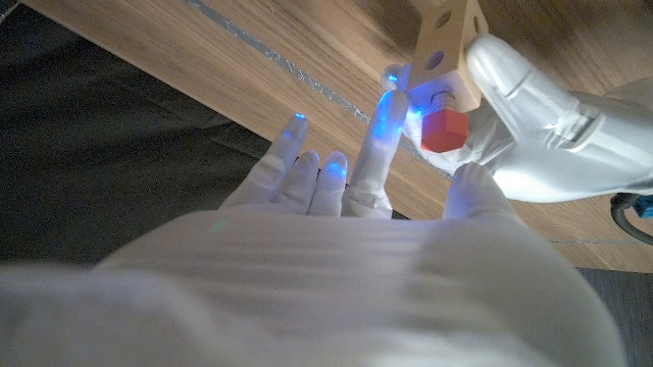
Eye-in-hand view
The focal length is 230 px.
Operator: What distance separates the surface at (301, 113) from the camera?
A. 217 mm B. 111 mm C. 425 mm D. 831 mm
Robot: C. 425 mm
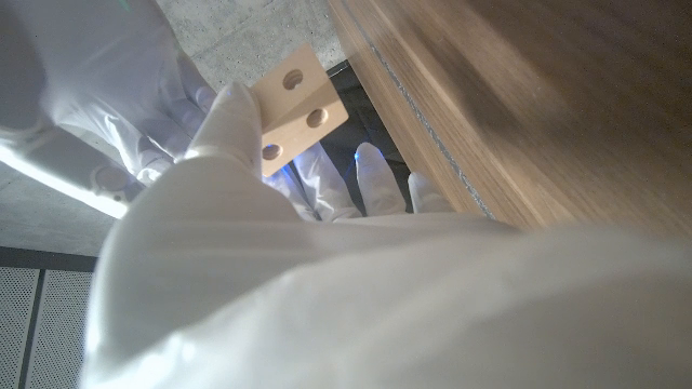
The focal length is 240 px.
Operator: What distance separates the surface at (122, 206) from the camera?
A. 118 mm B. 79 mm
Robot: A. 118 mm
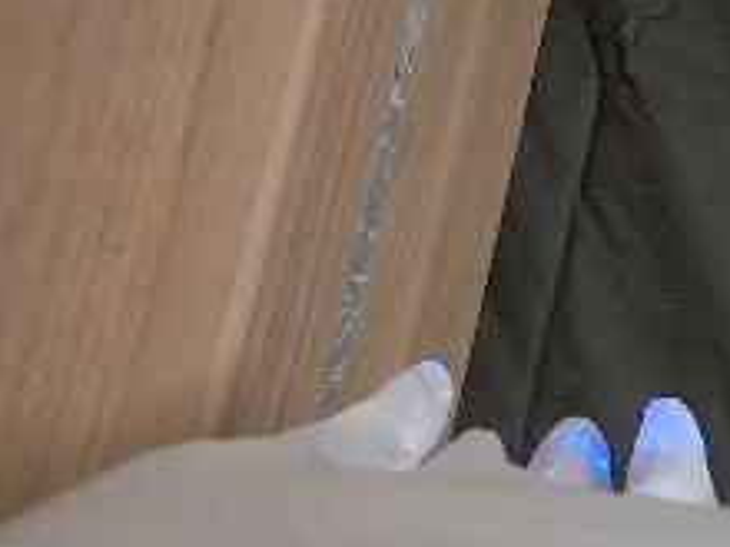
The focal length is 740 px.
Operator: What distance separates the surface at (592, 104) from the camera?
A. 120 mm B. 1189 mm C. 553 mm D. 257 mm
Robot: C. 553 mm
